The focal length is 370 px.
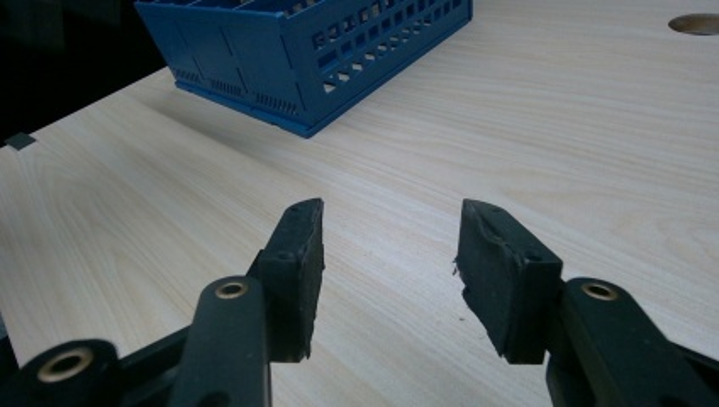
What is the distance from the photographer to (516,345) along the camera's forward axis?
0.075 meters

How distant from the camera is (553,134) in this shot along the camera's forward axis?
24.9cm

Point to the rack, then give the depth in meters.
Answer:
(304, 51), 0.271 meters

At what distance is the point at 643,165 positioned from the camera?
0.699 ft

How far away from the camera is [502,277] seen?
7.6 cm

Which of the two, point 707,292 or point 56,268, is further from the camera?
point 56,268

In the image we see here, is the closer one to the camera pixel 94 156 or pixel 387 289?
pixel 387 289

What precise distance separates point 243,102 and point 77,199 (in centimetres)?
16.3

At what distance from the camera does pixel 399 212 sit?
0.730 ft

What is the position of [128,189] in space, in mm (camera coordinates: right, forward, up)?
(-190, 301, 12)

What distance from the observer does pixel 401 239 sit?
20.7 cm

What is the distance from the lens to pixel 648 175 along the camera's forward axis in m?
0.207

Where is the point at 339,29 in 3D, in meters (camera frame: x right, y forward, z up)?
(-0.015, 0.287, 0.136)

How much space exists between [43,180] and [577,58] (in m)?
0.493

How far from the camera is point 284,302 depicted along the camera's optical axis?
0.075 metres

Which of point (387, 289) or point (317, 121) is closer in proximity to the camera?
point (387, 289)

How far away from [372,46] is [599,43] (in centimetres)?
20.6

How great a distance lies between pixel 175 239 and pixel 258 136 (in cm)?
11.8
